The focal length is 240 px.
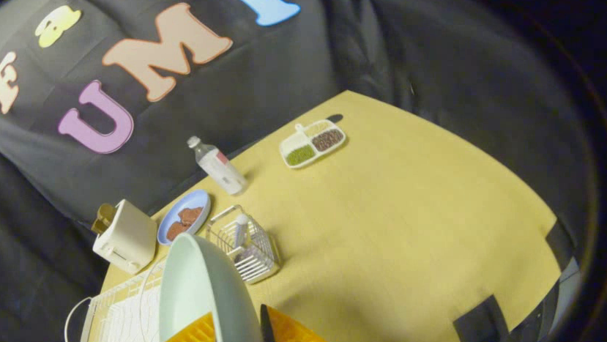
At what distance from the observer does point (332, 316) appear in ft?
0.80

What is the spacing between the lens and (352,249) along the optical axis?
12.54 inches

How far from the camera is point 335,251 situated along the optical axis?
1.070 feet

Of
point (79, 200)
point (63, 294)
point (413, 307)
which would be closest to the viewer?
point (413, 307)

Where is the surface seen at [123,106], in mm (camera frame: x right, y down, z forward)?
(-606, -306, 654)

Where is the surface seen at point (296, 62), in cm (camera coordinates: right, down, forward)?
(-0.2, -42.5, 74.2)

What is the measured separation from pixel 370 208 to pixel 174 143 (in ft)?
2.44

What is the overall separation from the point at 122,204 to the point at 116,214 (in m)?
0.04

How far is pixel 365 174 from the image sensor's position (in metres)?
0.43

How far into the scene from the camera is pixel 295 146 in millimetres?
585

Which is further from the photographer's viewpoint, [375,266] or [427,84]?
[427,84]

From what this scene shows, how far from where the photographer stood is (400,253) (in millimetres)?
283

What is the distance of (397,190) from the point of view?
0.37 metres

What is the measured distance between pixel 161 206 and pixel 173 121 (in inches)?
17.25

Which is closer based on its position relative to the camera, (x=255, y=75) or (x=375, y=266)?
(x=375, y=266)

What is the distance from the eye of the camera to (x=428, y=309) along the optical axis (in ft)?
0.67

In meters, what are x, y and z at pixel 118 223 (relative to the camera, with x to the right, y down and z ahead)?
(-0.475, 0.138, 0.471)

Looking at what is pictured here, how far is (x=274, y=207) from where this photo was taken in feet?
1.51

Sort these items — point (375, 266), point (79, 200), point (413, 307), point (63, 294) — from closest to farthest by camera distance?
point (413, 307) < point (375, 266) < point (63, 294) < point (79, 200)

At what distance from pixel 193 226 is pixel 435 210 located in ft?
1.63

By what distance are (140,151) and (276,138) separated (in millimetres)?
525

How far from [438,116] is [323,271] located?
89.4cm

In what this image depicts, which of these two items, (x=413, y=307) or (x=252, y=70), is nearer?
(x=413, y=307)
